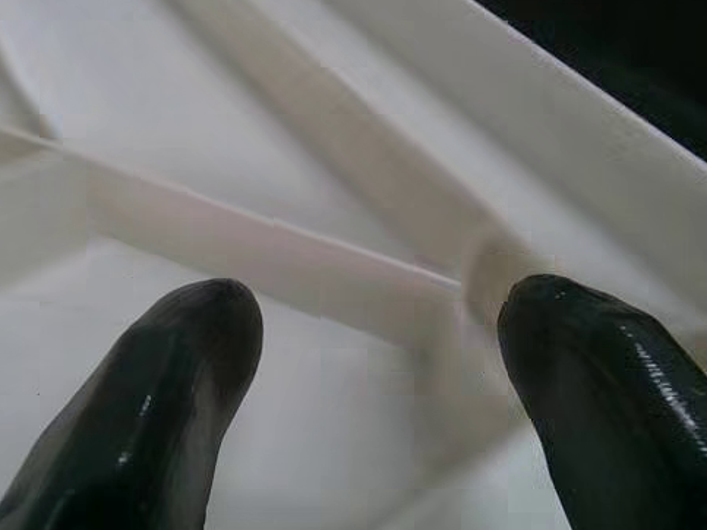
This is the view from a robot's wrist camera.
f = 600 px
sensor-to-point column 571, row 499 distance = 0.077 m.
est. distance point column 196, row 444 to point column 571, row 499 = 0.048 m.
point column 406, row 400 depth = 0.124 m.
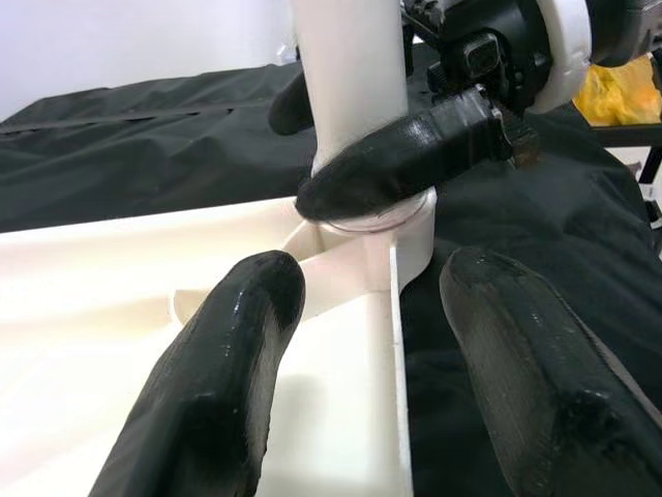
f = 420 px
sensor-to-point column 316, row 104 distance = 0.166 m.
est. distance point column 325, row 60 to point column 467, row 17 = 0.051 m.
point column 467, row 17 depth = 0.145 m.
